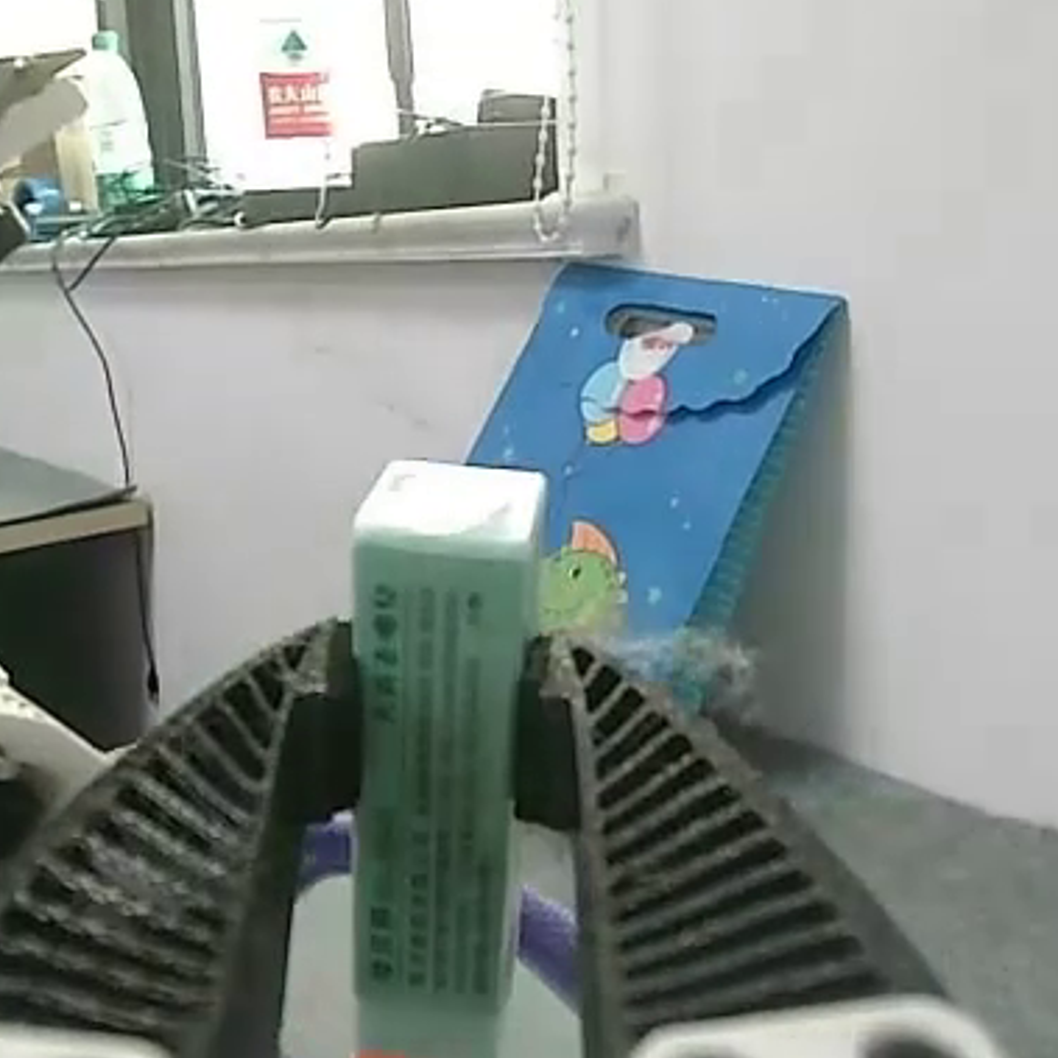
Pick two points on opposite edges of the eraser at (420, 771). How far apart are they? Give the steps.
True size ≈ 1.5 cm
Endpoints: (360, 767), (510, 778)
Apparent size = √((510 − 360)² + (778 − 767)²) = 150 px
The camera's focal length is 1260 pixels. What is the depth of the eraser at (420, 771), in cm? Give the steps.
Distance = focal length × true size / apparent size = 1260 × 1.5 / 150 = 12.6 cm
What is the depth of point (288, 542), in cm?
96.9
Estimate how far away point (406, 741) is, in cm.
12.4
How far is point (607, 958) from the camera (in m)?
0.085
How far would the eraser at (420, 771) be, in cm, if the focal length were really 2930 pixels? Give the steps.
Distance = focal length × true size / apparent size = 2930 × 1.5 / 150 = 29.3 cm
